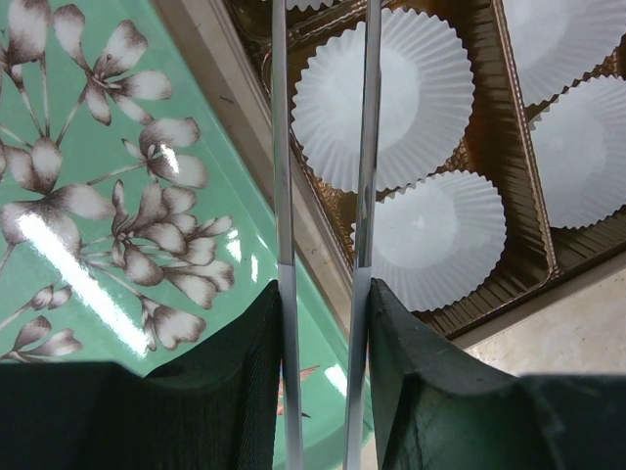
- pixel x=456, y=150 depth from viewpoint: 20.7 cm
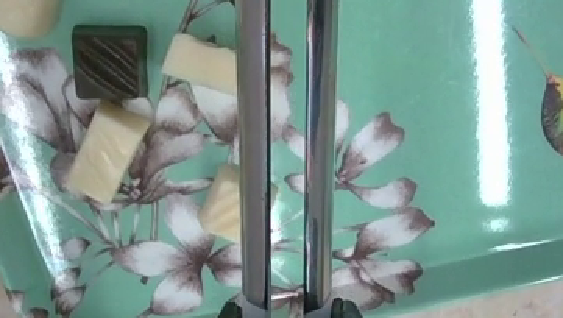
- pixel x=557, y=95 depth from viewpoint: 28.3 cm
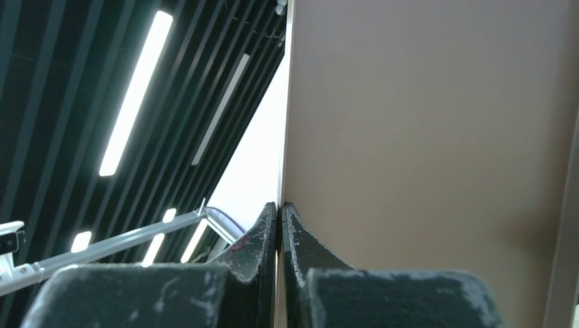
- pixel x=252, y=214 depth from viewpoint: 104.0 cm
